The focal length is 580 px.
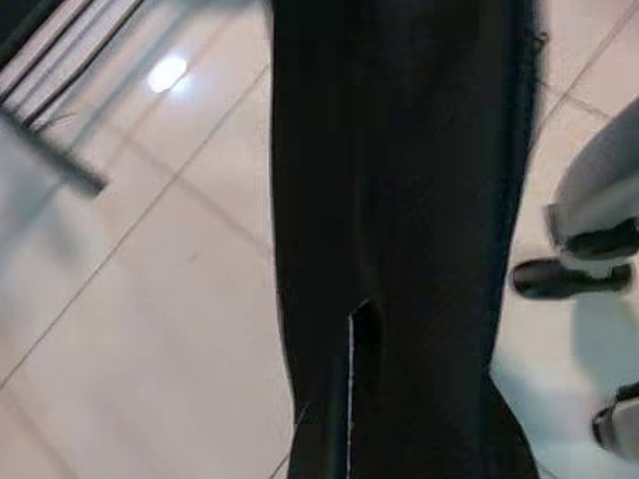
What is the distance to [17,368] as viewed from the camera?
3.641ft

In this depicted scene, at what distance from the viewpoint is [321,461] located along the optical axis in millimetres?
72

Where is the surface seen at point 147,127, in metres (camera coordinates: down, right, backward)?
(-0.229, -0.351, -1.202)

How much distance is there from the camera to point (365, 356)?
0.080 meters

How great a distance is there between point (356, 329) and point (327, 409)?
0.040 ft

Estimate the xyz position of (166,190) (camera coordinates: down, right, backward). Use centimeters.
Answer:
(-9.6, -29.8, -114.3)

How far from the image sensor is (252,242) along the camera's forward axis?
1051 mm

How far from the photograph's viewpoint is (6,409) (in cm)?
108.8

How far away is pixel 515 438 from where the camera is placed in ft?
0.244

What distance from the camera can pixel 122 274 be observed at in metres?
1.113

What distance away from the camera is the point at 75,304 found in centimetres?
112.2

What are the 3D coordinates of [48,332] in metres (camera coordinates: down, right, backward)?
(0.177, -0.513, -1.120)

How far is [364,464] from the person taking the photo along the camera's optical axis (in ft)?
0.228
